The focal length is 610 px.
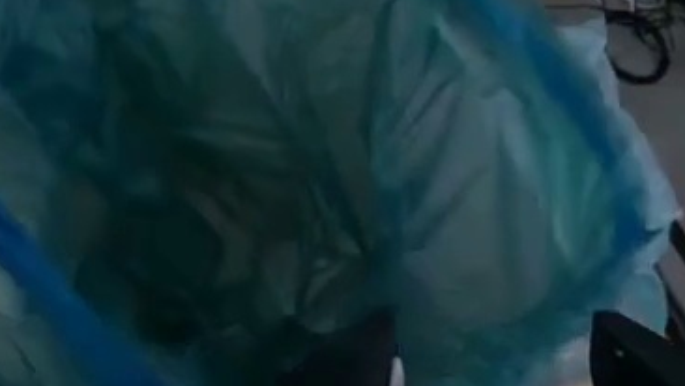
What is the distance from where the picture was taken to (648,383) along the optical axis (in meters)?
0.071

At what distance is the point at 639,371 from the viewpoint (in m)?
0.074

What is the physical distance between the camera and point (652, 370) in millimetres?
71

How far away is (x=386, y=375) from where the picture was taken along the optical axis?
89 mm

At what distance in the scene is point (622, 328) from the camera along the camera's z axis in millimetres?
86

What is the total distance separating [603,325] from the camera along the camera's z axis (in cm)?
8.9

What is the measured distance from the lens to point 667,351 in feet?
0.253
